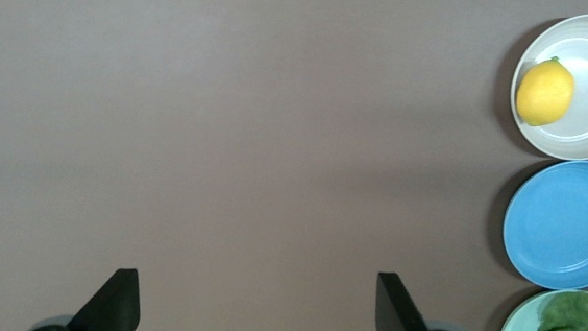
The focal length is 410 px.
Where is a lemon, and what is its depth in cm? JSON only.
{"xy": [545, 92], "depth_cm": 51.3}
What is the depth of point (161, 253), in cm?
61.4
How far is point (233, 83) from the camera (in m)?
0.57
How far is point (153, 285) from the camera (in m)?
0.62
